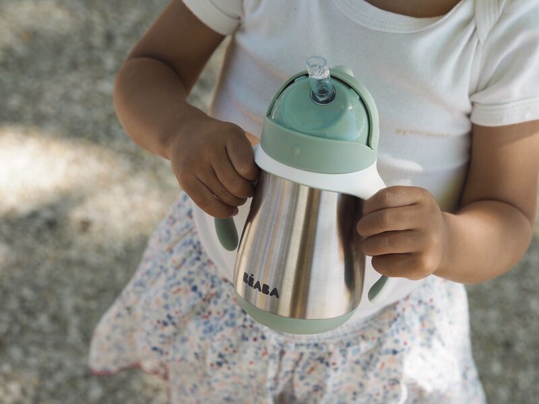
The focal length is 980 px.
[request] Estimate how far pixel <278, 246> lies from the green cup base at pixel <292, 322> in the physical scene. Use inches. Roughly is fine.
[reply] approximately 2 in
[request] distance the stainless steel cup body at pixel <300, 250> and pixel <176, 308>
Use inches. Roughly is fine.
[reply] approximately 11 in
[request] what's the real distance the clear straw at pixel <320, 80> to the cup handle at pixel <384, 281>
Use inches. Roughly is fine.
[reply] approximately 6 in
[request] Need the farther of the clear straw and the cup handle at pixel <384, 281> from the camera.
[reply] the cup handle
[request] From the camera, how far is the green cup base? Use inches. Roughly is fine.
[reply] approximately 25 in
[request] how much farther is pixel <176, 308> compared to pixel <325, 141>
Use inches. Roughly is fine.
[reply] approximately 12 in
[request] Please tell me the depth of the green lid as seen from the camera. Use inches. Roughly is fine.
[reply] approximately 23 in
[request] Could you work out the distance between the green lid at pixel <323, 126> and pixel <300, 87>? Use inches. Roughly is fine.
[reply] approximately 1 in
